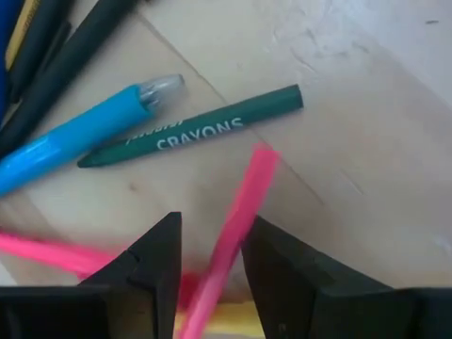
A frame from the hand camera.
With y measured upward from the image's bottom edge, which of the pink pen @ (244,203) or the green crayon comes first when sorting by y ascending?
the pink pen
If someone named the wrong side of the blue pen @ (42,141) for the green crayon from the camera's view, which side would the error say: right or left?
left
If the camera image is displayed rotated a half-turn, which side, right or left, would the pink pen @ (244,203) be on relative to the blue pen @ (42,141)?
left
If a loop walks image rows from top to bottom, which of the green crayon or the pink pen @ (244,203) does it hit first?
the green crayon
